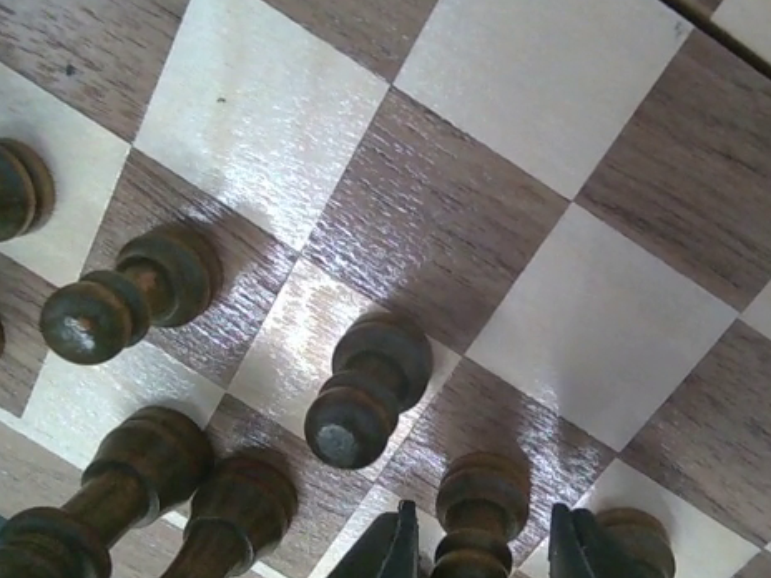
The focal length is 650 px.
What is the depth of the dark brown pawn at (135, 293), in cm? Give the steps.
Actual size: about 2.8 cm
Edges: (45, 338), (214, 254)
Size in the image = sqrt((214 - 45)^2 + (338 - 254)^2) = 189 px
Depth = focal length * actual size / size in the image = 650 * 2.8 / 189 = 9.6 cm
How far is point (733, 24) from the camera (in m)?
0.084
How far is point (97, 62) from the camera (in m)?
0.096
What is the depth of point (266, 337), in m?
0.108
